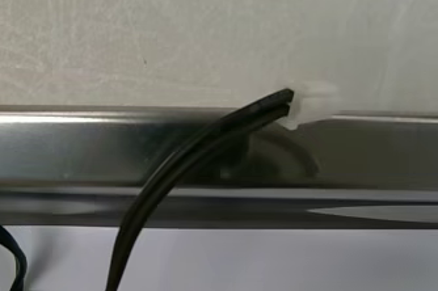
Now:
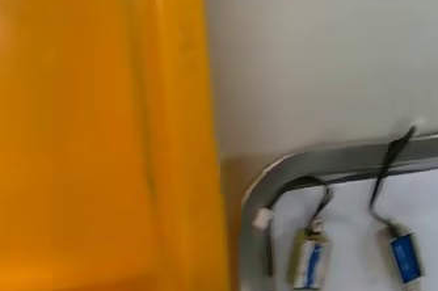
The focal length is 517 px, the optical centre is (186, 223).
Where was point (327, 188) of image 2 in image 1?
[48, 233]
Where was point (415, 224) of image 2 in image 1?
out of view
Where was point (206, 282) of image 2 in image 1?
out of view
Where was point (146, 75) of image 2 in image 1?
out of view
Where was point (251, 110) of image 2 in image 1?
out of view
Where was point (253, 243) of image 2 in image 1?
out of view
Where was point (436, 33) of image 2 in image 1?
out of view
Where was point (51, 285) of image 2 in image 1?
out of view
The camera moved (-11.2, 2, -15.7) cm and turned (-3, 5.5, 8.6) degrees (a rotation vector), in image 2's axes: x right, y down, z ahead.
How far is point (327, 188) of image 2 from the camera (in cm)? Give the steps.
Same point in image 1: (48, 233)
Lens distortion: small
Corrected for the turn = (48, 233) rotated by (3, -5.5, -8.6) degrees = (-5, 231)
Shift in x = -5 - 327 = -332 px
Pixels from centre = -5 - 186 = -191 px
Depth = (focal length * move right - pixels from centre * move ahead) / shift = (517 * (-11.2) - (-191) * (-15.7)) / (-332) = (-5790.4 - 2998.7) / (-332) = -8789.1 / (-332) = 26.5 cm
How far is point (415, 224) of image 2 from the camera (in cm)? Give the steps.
Same point in image 1: out of view, so can't triangulate
Depth by eye: about 27.9 cm
